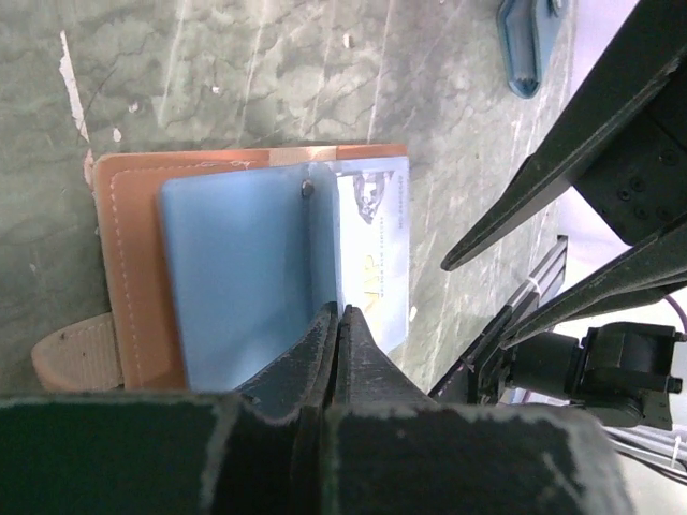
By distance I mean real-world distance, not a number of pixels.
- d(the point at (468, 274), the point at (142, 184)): 27.9 cm
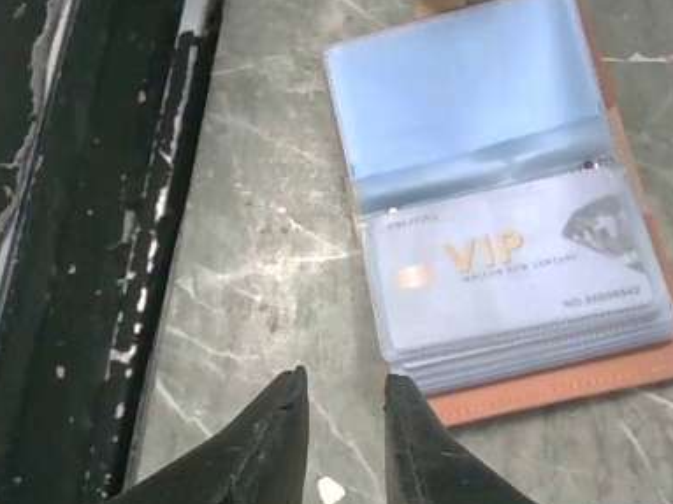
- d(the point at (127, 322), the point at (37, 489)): 6.9 cm
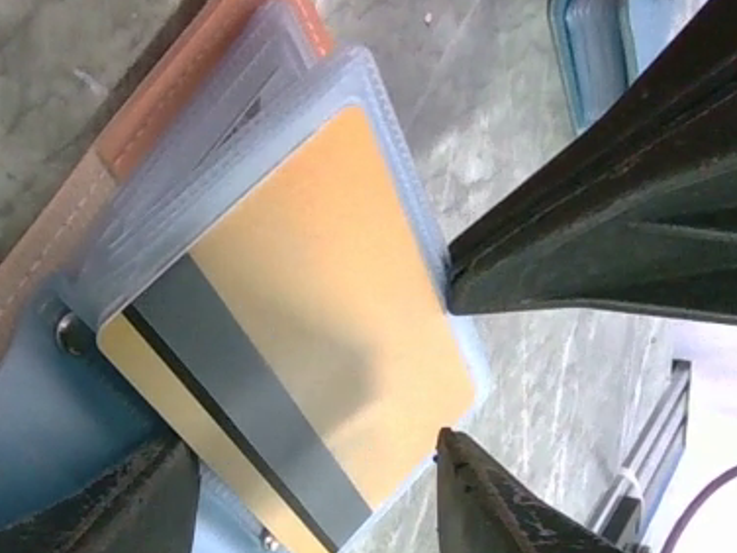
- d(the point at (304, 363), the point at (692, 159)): 7.5 cm
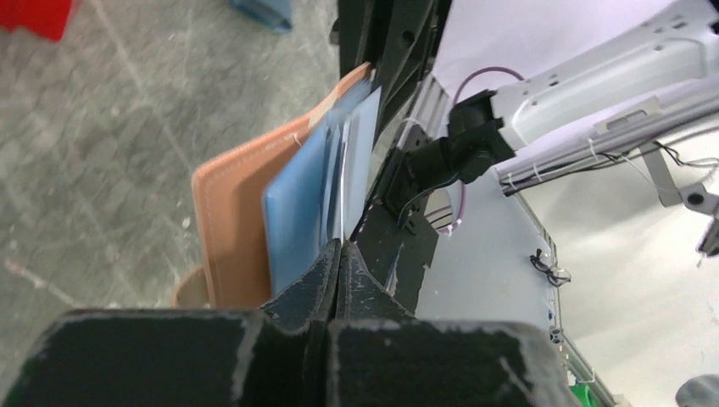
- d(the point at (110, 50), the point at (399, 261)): 34.5 cm
